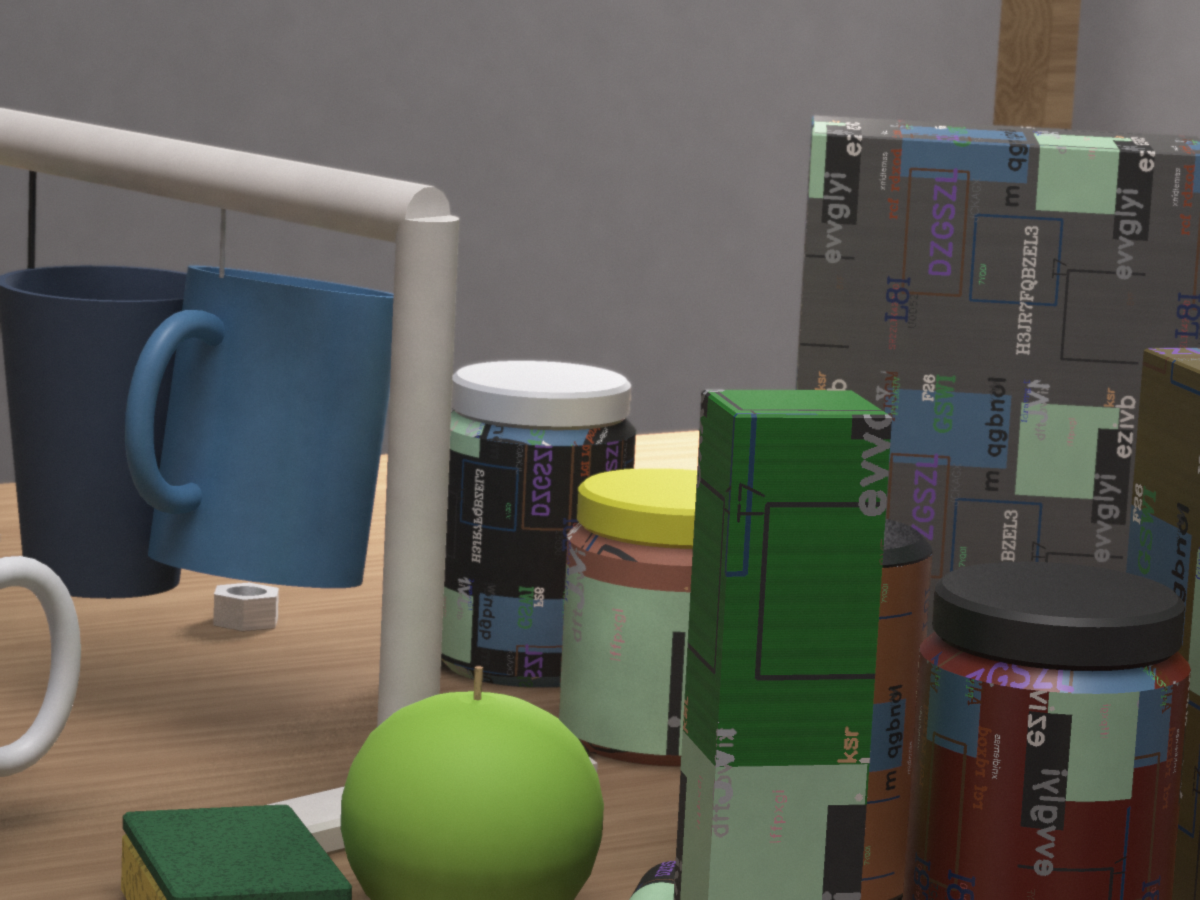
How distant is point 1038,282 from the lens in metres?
1.436

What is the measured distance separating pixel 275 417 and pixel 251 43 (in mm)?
3539

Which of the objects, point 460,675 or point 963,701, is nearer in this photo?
point 963,701

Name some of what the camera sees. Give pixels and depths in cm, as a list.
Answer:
- nut (245,606): 152.0 cm
- mug (264,427): 131.1 cm

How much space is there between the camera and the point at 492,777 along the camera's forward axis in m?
1.123

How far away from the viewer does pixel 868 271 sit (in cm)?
143.9

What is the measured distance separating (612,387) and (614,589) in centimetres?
12.8

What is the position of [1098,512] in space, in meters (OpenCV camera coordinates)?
(0.196, 0.025, 1.453)

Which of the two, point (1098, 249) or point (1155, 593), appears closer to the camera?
point (1155, 593)

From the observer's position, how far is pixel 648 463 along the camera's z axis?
1.897 metres

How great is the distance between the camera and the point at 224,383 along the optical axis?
1314 mm

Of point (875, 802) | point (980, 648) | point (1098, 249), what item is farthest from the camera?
point (1098, 249)

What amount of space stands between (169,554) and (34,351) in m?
0.090

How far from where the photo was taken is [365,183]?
124.9 centimetres

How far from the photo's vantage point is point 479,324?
15.315ft

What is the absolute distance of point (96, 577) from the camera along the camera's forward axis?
135.9 cm

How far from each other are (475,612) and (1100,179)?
0.296 metres

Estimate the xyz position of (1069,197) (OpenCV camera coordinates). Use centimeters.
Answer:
(18.1, -9.7, 142.9)
